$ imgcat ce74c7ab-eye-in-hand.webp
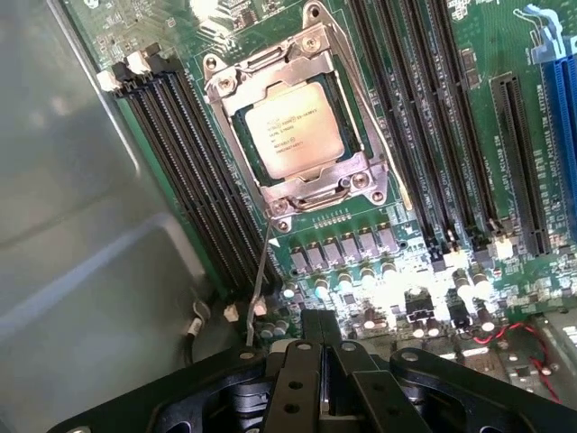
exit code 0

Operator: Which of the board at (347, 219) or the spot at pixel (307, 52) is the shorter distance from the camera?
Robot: the spot at pixel (307, 52)
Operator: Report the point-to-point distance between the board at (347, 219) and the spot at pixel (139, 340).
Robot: 12.4 cm
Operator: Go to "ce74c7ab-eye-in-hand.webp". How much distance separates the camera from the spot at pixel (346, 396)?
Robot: 9.3 cm
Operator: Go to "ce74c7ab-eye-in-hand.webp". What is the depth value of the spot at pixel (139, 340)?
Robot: 17.5 cm
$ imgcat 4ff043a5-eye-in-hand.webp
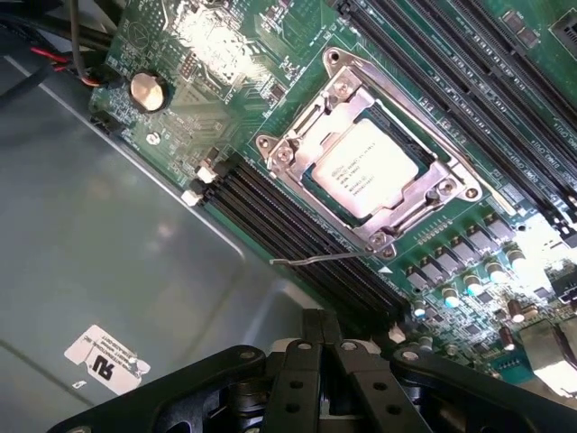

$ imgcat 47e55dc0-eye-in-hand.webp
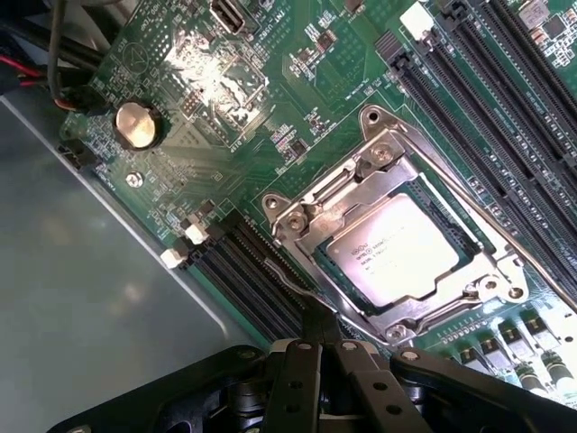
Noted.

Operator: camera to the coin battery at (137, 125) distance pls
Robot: 15.5 cm
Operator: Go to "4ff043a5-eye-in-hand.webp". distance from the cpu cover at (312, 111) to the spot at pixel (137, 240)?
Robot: 11.1 cm
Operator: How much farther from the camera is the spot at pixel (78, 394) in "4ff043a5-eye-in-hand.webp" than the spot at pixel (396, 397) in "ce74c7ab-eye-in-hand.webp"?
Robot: 5.0 cm
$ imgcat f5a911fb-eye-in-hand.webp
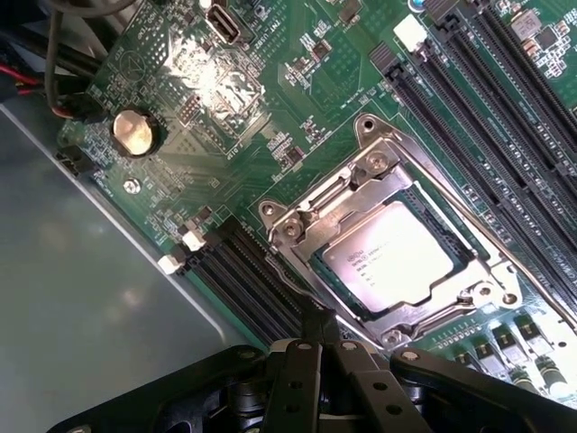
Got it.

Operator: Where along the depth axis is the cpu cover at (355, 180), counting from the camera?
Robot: 14.1 cm
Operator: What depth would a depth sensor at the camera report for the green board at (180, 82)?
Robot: 14.8 cm
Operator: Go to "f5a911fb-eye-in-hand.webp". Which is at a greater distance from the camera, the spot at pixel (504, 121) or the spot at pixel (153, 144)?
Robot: the spot at pixel (153, 144)
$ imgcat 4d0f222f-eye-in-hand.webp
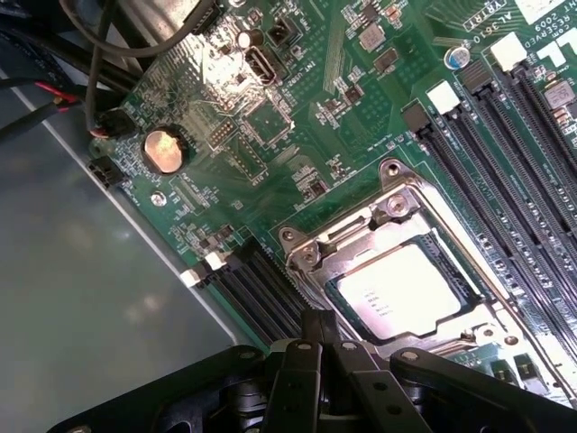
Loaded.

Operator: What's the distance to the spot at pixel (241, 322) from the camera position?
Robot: 19.9 cm
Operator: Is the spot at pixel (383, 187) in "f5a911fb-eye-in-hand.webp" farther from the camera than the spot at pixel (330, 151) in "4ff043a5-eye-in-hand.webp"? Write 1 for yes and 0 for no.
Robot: 0
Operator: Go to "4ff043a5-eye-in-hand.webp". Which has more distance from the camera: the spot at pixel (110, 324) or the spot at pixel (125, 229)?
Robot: the spot at pixel (125, 229)
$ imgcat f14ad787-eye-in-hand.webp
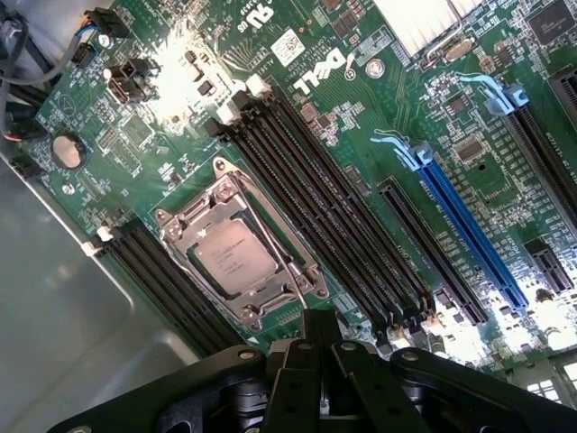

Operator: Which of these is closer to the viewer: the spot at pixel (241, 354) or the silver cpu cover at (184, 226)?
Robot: the spot at pixel (241, 354)
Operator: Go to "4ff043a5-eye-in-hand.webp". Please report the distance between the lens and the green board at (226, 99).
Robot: 18.6 cm
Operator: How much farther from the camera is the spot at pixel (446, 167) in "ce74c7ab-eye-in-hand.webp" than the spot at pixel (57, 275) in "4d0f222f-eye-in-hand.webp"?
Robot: 2.9 cm
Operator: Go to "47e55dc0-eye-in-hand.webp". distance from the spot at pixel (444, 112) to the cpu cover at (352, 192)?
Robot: 4.3 cm
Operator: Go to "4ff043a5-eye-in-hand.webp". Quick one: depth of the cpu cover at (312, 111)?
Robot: 17.1 cm
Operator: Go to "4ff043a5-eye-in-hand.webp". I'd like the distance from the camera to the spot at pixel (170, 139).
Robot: 20.8 cm
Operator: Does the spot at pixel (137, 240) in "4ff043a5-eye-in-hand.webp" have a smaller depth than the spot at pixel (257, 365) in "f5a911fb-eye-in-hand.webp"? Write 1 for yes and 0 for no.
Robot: 0
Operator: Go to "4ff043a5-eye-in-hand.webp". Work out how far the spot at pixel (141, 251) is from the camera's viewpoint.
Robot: 18.2 cm
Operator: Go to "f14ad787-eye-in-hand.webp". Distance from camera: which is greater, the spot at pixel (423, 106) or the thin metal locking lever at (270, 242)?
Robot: the thin metal locking lever at (270, 242)
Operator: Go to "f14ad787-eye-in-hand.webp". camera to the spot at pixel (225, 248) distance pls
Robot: 20.7 cm
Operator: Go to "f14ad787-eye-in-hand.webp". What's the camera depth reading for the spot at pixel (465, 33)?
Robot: 14.3 cm
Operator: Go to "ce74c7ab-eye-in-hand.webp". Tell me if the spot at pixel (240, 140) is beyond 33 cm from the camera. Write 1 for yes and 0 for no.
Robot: 0
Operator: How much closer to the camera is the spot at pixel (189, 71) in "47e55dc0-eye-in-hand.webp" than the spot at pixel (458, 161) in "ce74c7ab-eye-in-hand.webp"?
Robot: 2.4 cm
